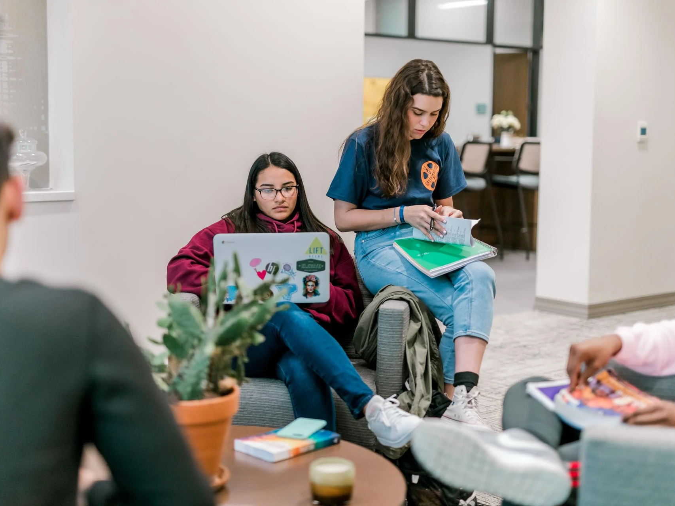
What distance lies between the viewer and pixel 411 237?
2.65 m

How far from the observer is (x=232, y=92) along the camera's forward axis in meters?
3.36

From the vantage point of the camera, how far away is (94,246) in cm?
307

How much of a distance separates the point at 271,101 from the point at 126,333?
285 centimetres

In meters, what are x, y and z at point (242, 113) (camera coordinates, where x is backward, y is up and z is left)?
(-3.39, 0.63, 0.43)

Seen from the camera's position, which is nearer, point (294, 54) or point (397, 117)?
point (397, 117)

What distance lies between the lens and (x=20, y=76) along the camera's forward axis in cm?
300

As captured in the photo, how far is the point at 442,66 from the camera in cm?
898

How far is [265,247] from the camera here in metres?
2.25

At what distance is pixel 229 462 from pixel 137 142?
1930 mm

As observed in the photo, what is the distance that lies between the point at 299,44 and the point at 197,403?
256 centimetres

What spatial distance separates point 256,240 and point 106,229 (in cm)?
111

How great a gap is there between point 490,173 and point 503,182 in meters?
0.17

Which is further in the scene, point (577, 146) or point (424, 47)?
point (424, 47)

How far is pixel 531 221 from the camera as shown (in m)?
7.69

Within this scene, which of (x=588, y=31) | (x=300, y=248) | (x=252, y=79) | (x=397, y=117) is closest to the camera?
(x=300, y=248)

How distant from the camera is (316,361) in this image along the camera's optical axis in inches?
81.8

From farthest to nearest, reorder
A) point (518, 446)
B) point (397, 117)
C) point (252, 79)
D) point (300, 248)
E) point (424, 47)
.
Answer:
point (424, 47) → point (252, 79) → point (397, 117) → point (300, 248) → point (518, 446)

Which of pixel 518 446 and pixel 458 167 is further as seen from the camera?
pixel 458 167

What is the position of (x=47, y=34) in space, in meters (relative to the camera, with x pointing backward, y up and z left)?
(-3.01, 0.87, 1.16)

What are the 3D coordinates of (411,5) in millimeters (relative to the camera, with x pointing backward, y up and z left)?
(-8608, 2814, -836)

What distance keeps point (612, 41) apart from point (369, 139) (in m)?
2.78

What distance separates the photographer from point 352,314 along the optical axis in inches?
99.3
